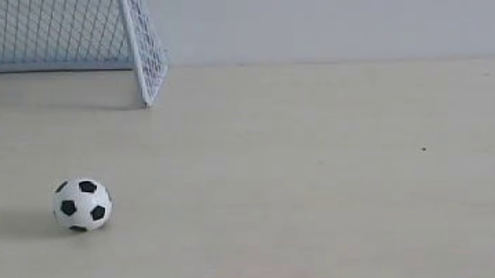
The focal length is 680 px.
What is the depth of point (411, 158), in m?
0.512
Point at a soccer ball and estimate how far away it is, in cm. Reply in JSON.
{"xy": [83, 204], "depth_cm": 42.9}
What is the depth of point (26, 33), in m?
0.639
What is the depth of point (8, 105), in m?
0.608
